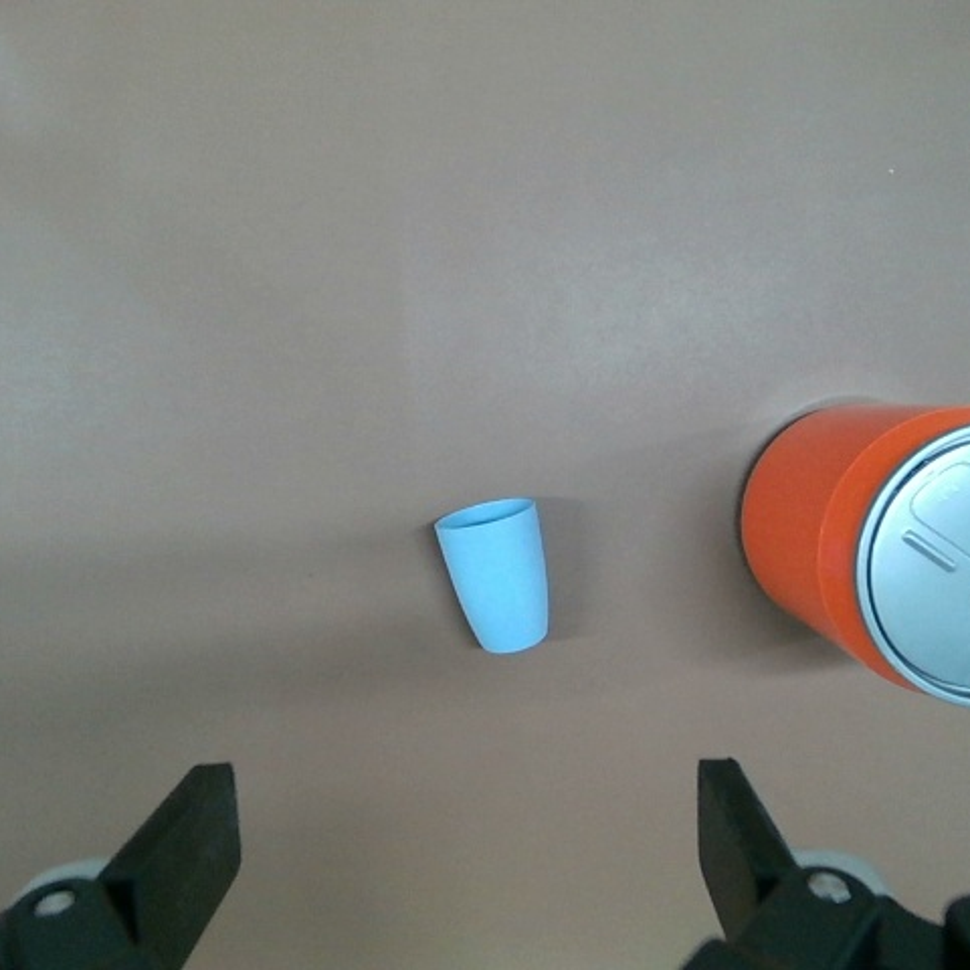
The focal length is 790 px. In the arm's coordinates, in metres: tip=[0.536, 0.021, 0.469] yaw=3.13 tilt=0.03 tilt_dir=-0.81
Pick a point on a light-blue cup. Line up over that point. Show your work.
Light-blue cup: pixel (490, 540)
Where the gripper would land: (512, 518)
Gap right in the image ≈ -0.017 m
Gap up in the image ≈ -0.016 m
Image right, in the arm's axes = (cos(yaw), sin(yaw)) = (cos(3.13), sin(3.13)) = (-1.000, 0.012)
Image up, in the arm's axes = (-sin(yaw), cos(yaw)) = (-0.012, -1.000)
Move = gap right × image right + gap up × image up = -0.017 × (-1.000, 0.012) + (-0.016) × (-0.012, -1.000) = (0.017, 0.016) m
Target = tip + move = (0.536, 0.021) + (0.017, 0.016) = (0.553, 0.037) m
Length of the move = √(0.017² + 0.016²) = 0.023 m
Lined up before the move (within 0.02 m)? 0.023 ≥ 0.02, so no
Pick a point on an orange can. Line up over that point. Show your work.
Orange can: pixel (962, 546)
Where the gripper would land: (512, 518)
Gap right in the image ≈ 0.256 m
Gap up in the image ≈ -0.001 m
Image right, in the arm's axes = (cos(yaw), sin(yaw)) = (cos(3.13), sin(3.13)) = (-1.000, 0.012)
Image up, in the arm's axes = (-sin(yaw), cos(yaw)) = (-0.012, -1.000)
Move = gap right × image right + gap up × image up = 0.256 × (-1.000, 0.012) + (-0.001) × (-0.012, -1.000) = (-0.256, 0.004) m
Target = tip + move = (0.536, 0.021) + (-0.256, 0.004) = (0.280, 0.025) m
Length of the move = √((-0.256)² + 0.004²) = 0.256 m
Lined up before the move (within 0.02 m)? 0.256 ≥ 0.02, so no
